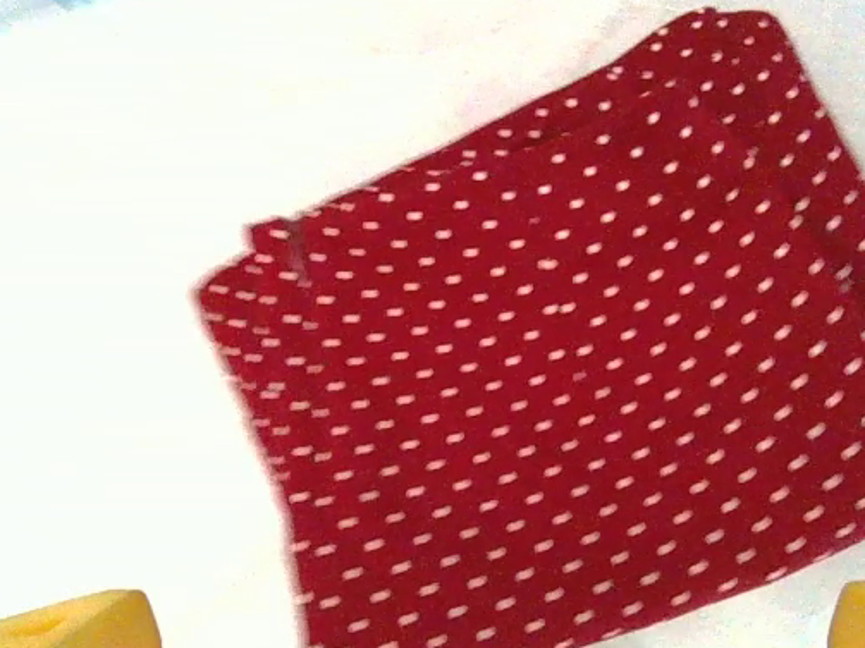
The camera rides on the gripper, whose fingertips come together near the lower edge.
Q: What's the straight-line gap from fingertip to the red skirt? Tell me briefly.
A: Straight-line range from the fingertips to the red skirt: 16.3cm.
